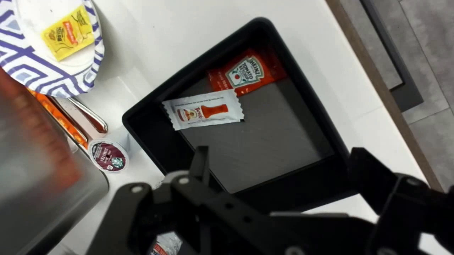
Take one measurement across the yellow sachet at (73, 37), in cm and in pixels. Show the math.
True size ≈ 3.7 cm
Opposite edges: (61, 19), (80, 48)
Size in pixels = sqrt((80 - 61)^2 + (48 - 19)^2) = 35 px
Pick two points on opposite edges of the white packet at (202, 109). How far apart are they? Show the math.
True size ≈ 3.5 cm
Opposite edges: (200, 94), (205, 125)
Size in pixels = sqrt((205 - 200)^2 + (125 - 94)^2) = 31 px
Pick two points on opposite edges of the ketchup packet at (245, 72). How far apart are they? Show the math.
True size ≈ 3.6 cm
Opposite edges: (238, 55), (253, 90)
Size in pixels = sqrt((253 - 238)^2 + (90 - 55)^2) = 38 px
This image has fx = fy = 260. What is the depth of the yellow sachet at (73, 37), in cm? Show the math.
Distance from the camera = focal length * true size / size in pixels = 260 * 3.7 / 35 = 27.5 cm
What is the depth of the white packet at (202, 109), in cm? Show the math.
Distance from the camera = focal length * true size / size in pixels = 260 * 3.5 / 31 = 29.4 cm
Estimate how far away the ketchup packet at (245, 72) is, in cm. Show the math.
Distance from the camera = focal length * true size / size in pixels = 260 * 3.6 / 38 = 24.6 cm
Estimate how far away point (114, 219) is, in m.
0.090
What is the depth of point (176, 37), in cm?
25.8
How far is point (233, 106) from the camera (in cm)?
26.4
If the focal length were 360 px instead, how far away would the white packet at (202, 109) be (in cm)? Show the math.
Distance from the camera = focal length * true size / size in pixels = 360 * 3.5 / 31 = 40.6 cm
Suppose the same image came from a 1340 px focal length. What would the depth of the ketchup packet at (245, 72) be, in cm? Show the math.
Distance from the camera = focal length * true size / size in pixels = 1340 * 3.6 / 38 = 126.9 cm
